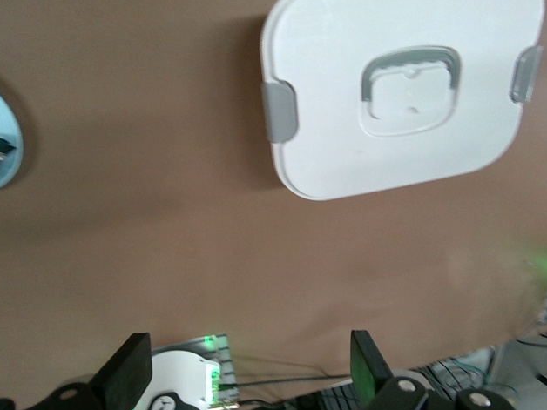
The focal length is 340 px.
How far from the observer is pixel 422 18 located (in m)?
0.355

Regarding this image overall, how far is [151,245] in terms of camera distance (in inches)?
22.52

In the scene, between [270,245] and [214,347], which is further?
[214,347]

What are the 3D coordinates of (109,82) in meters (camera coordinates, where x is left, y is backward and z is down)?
(0.222, -0.457, -0.166)

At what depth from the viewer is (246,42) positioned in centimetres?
47.1

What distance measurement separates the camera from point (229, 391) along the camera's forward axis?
754 mm

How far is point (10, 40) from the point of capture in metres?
0.417

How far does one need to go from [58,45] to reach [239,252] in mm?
403

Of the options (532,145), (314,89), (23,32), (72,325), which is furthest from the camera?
(532,145)

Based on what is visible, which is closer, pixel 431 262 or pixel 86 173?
pixel 86 173

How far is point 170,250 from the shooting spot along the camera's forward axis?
58.2cm

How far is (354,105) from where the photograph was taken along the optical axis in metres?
0.382

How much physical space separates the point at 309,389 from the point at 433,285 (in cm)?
39.0

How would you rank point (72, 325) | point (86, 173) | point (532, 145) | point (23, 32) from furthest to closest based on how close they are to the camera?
point (532, 145) > point (72, 325) > point (86, 173) > point (23, 32)

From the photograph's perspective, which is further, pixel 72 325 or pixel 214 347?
pixel 214 347

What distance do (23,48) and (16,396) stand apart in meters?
0.637

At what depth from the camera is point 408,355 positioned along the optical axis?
2.770ft

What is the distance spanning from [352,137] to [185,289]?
415 mm

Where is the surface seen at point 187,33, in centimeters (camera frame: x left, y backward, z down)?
(11.5, -45.2, -23.0)

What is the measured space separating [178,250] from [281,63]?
1.218 feet

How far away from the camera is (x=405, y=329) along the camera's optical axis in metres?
0.799

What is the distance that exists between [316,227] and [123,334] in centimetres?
42.1

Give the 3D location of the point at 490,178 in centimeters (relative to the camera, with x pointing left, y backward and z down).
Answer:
(-42.8, -65.9, -5.1)
